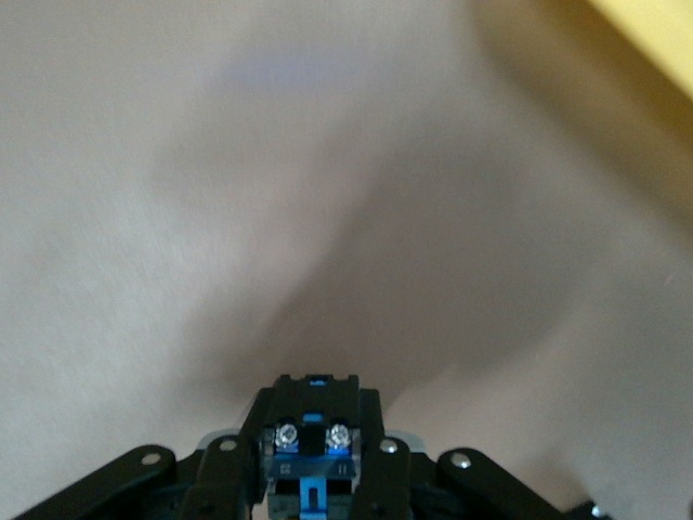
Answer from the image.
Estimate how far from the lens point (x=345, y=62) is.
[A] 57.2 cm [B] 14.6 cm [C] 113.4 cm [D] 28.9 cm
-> B
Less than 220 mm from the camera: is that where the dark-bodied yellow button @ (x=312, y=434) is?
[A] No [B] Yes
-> B
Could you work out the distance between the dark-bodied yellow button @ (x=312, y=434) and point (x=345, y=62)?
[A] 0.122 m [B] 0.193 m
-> A
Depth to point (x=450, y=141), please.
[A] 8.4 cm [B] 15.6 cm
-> B
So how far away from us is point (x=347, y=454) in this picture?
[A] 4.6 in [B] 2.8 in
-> A
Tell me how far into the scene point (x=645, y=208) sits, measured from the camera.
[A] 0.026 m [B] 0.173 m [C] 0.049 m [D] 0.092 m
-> B
